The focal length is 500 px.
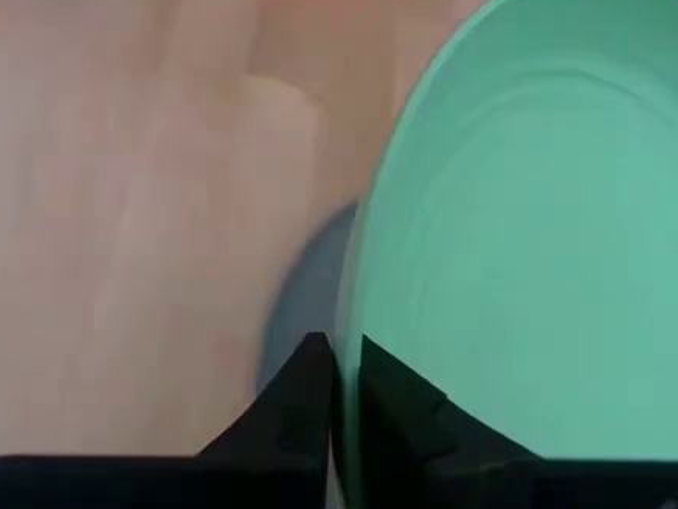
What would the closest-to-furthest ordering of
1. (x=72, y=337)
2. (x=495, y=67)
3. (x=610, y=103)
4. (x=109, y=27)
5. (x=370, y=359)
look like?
(x=370, y=359) < (x=495, y=67) < (x=610, y=103) < (x=72, y=337) < (x=109, y=27)

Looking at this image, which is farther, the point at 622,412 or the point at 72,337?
the point at 72,337

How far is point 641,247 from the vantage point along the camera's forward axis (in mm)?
177

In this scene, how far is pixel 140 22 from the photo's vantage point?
275mm

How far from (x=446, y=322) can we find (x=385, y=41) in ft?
0.84

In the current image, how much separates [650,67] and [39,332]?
0.25 metres

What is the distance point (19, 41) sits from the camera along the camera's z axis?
0.24m

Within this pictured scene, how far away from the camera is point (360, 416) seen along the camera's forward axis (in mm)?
85

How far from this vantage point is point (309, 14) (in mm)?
324

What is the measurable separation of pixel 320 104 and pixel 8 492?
0.29m

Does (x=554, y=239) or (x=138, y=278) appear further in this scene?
(x=138, y=278)

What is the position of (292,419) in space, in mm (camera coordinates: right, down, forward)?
(-6, 22, 66)

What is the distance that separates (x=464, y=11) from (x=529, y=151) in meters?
0.27

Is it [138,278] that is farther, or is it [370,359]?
[138,278]

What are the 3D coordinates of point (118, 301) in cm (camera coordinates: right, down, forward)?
(-9.9, 2.1, 21.5)

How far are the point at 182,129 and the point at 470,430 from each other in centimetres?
23.4

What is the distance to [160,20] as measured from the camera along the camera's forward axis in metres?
0.28

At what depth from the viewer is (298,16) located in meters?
0.32

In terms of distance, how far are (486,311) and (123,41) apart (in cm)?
24.0

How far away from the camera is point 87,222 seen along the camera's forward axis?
22.3cm

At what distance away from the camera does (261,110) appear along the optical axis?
0.926 ft

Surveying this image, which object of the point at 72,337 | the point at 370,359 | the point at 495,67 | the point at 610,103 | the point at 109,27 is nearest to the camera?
the point at 370,359

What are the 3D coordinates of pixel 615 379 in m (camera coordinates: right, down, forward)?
(0.086, 0.039, 0.166)
